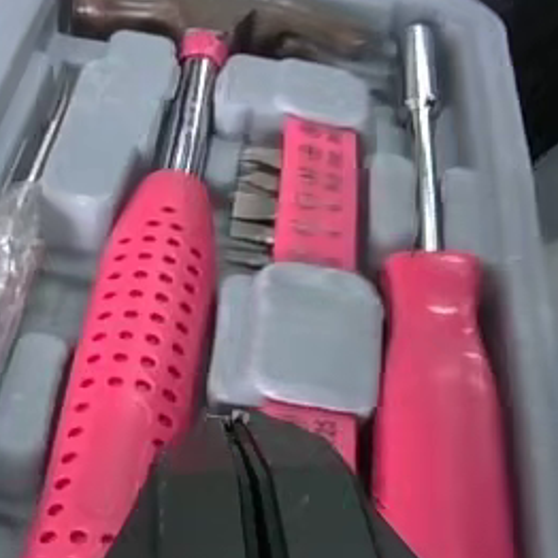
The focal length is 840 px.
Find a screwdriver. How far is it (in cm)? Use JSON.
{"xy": [439, 416], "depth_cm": 13.4}
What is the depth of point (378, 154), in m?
0.187
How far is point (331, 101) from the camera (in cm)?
19.0
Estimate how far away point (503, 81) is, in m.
0.202
